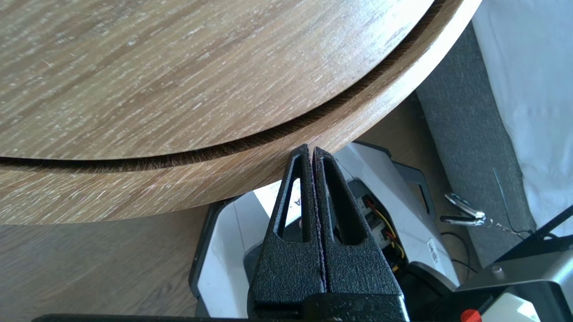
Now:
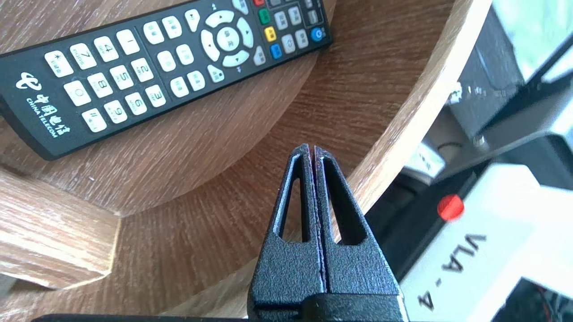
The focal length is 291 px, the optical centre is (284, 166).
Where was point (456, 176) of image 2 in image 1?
[476, 294]
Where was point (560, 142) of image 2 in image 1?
[558, 291]
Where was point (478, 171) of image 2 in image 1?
[495, 296]
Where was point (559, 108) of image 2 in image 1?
[560, 265]
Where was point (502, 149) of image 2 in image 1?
[514, 283]
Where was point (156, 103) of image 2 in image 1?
hidden
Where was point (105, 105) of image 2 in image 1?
hidden
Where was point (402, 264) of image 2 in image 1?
out of view
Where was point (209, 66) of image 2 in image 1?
hidden
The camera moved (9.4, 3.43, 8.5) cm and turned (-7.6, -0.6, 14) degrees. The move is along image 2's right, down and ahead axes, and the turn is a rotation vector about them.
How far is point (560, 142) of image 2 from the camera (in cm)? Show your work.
Same point in image 1: (558, 291)
Lens distortion: too large to triangulate
Depth ~ 20.8 cm
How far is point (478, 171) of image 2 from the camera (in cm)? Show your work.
Same point in image 1: (495, 296)
Lens distortion: small
Without the rotation = (495, 296) rotated by (7.6, 0.6, -14) degrees = (512, 201)
Shift in x = 512 - 478 = 34 px
Pixels from centre = 512 - 284 = 228 px
Depth = (focal length * move right - pixels from centre * move ahead) / shift = (291 * 9.4 - 228 * 8.5) / 34 = (2735.4 - 1938) / 34 = 797.4 / 34 = 23.5 cm
